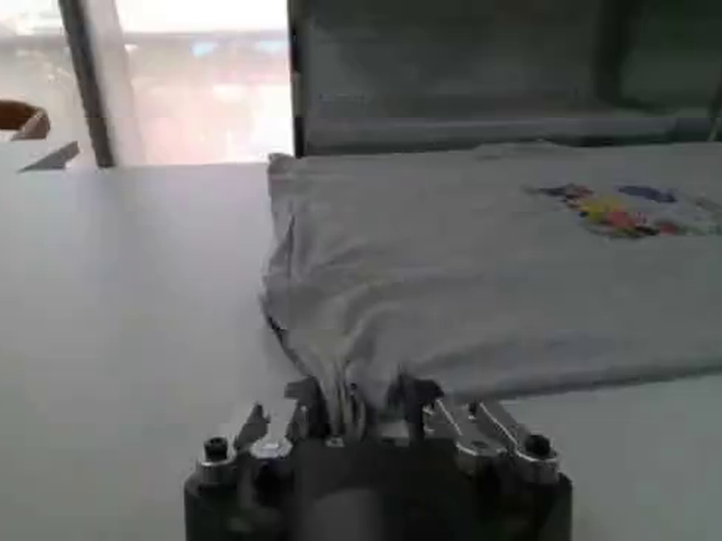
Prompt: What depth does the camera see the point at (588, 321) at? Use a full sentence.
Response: Seen from the camera, the point at (588, 321) lies at a depth of 28.4 centimetres.

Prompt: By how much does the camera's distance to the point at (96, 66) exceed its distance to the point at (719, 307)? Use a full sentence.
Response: Along the optical axis, the point at (96, 66) lies beyond the point at (719, 307) by 126.1 centimetres.

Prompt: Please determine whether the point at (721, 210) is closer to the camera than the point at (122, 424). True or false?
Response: False

